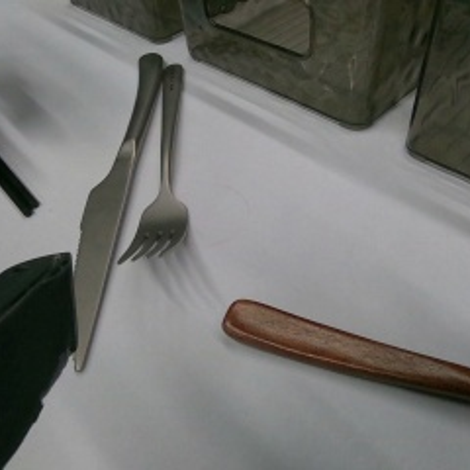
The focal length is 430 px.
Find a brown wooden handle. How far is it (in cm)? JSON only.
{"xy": [367, 355], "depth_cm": 14.2}
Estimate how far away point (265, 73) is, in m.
0.253
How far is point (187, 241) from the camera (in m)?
0.191
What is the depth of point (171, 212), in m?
0.202
